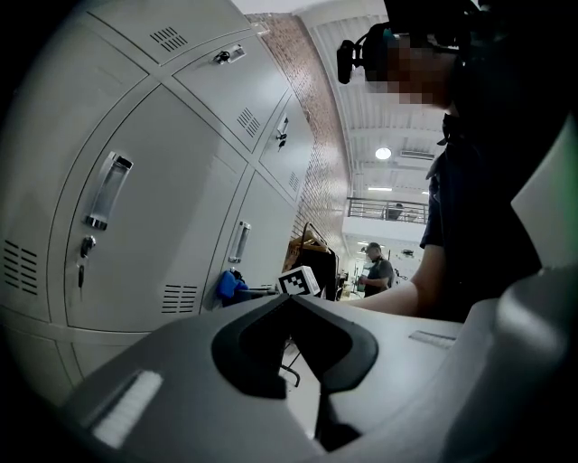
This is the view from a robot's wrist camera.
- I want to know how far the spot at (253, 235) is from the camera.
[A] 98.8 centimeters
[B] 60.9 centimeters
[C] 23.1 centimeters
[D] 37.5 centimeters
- D
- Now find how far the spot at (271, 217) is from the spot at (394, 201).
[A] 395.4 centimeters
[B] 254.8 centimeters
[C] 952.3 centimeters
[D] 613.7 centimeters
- D
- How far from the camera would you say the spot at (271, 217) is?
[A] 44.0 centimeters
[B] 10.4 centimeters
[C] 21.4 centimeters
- A
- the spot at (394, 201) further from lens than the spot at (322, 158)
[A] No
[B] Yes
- B
